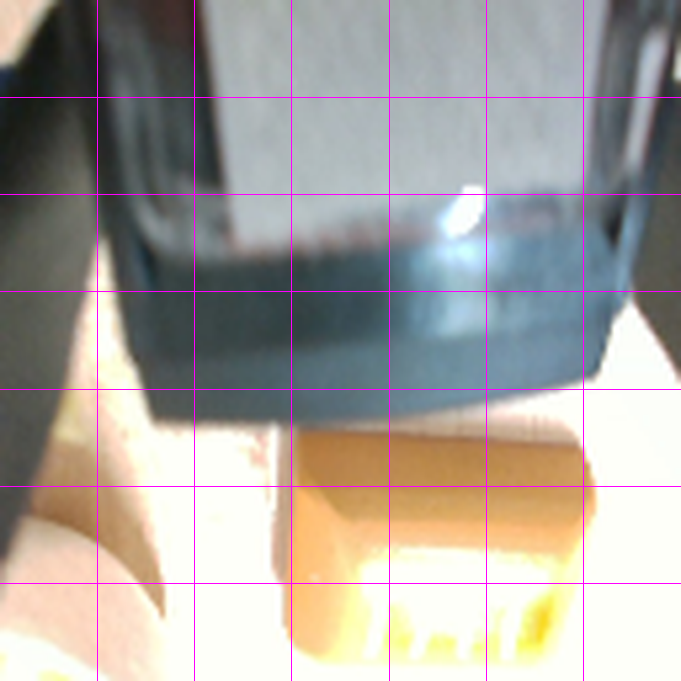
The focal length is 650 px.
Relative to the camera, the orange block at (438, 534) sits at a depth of 0.179 m.
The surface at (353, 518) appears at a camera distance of 0.178 m.
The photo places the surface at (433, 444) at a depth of 0.190 m.
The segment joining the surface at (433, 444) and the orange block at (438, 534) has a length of 0.021 m.
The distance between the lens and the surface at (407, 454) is 0.188 m.
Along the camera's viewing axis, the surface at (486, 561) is 0.180 m out.
